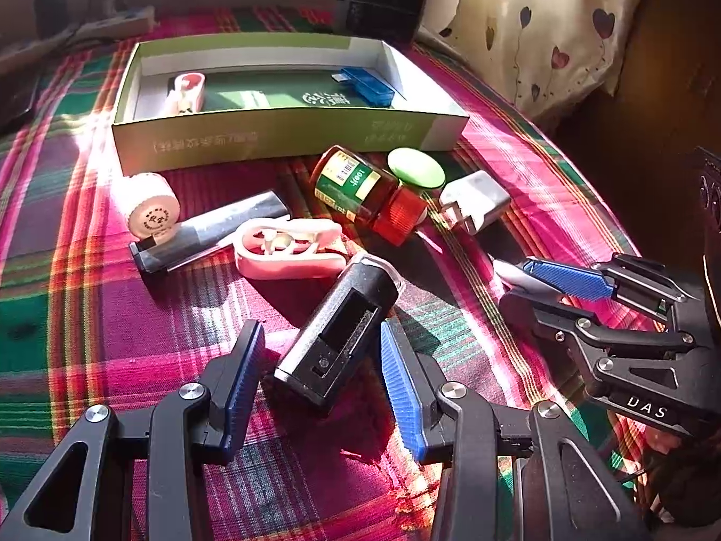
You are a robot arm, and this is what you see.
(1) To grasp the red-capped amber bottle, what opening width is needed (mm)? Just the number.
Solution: 30
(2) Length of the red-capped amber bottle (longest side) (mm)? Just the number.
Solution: 56
